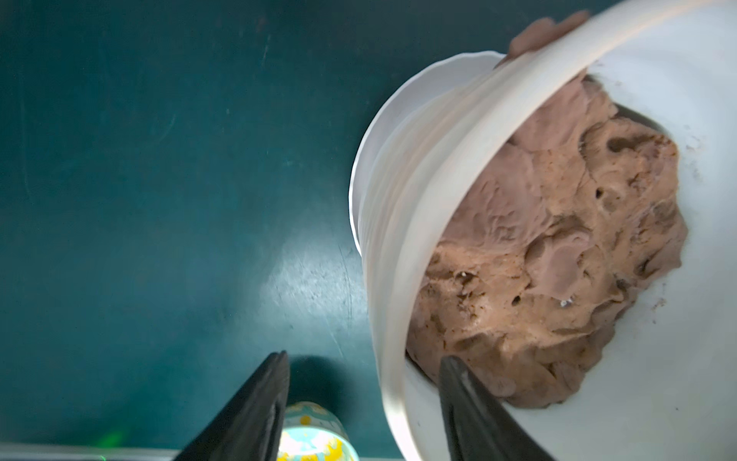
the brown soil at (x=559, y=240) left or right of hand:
Right.
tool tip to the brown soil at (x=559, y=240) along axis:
2.0 in.
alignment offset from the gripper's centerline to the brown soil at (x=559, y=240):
Right: 3.9 in / up: 0.9 in.
